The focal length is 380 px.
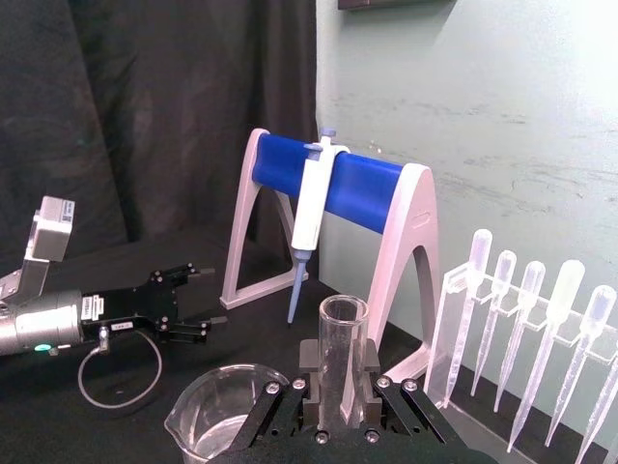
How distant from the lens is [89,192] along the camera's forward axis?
0.732m

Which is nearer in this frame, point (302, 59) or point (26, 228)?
point (26, 228)

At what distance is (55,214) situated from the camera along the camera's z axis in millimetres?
310

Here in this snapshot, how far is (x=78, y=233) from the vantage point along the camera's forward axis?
748 mm

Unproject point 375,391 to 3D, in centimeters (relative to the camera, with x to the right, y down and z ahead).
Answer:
(2.4, 5.8, 13.9)

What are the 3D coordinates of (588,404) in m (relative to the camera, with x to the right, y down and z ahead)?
(0.503, 0.309, 0.677)

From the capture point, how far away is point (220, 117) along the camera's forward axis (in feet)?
2.749

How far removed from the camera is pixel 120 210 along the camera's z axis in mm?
783

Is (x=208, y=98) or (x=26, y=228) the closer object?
(x=26, y=228)

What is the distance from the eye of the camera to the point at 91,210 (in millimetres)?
746

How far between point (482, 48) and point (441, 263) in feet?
1.413

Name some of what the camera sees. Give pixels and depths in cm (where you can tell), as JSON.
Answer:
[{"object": "wide glass beaker", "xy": [217, 405]}, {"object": "test tube", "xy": [343, 329], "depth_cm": 13.4}]

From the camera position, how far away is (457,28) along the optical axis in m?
0.666

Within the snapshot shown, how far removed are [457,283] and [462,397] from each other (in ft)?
0.624

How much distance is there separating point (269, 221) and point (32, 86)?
0.591m

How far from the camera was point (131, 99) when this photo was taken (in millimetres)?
730

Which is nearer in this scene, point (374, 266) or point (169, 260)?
point (169, 260)

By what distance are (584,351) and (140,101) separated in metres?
0.785
